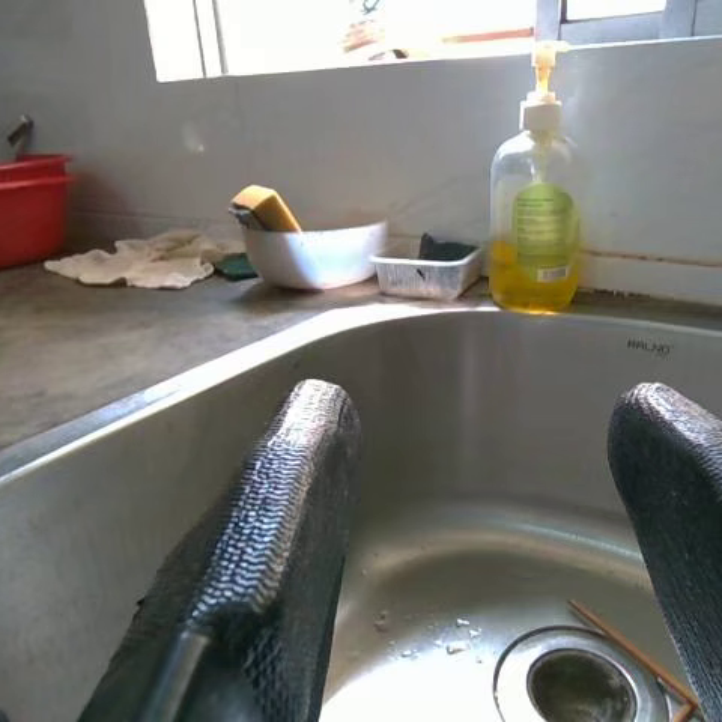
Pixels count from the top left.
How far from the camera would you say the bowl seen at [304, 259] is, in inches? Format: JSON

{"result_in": 19.5}

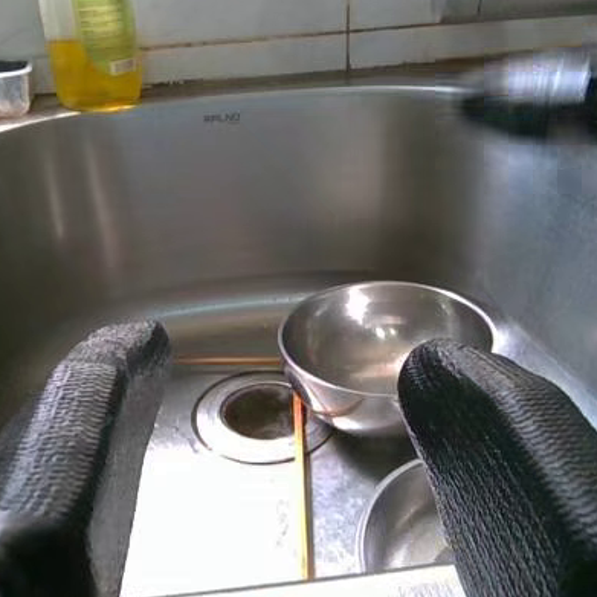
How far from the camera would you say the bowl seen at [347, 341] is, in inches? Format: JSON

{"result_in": 18.2}

